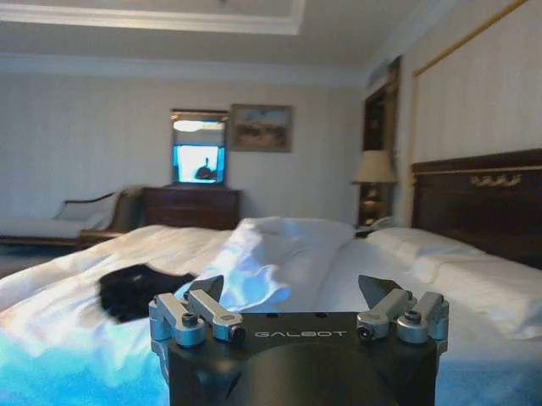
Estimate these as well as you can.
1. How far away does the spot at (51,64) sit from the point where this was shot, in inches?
166.4 in
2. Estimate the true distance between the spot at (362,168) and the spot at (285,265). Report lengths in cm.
214.3 cm
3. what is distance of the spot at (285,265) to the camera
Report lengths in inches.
48.7 in
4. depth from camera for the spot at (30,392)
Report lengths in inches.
30.0 in
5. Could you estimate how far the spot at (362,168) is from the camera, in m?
3.140 m
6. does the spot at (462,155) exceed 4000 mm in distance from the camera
Nope
